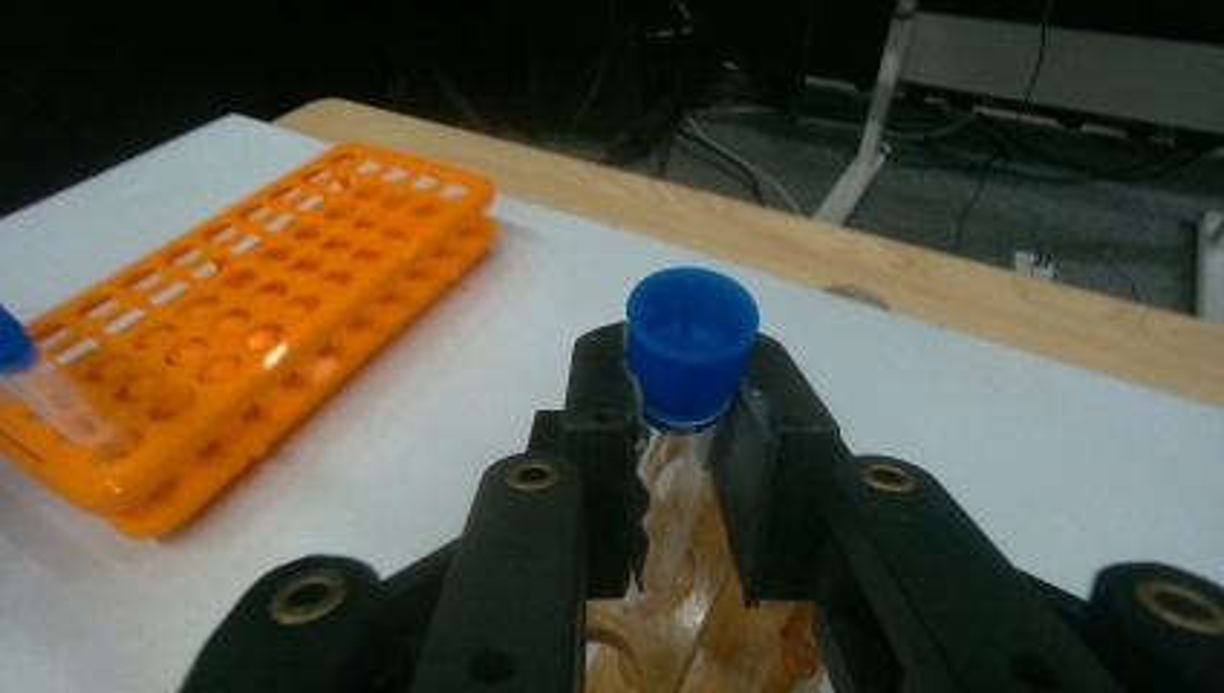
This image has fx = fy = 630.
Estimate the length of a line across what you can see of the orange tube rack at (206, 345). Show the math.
Actual span ≈ 23.7 cm
Edge pixels: (41, 481), (413, 160)
Apparent span = √((413 − 41)² + (481 − 160)²) = 491 px
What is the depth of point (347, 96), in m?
1.49
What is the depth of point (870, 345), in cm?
32.3
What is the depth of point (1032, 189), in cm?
154.1
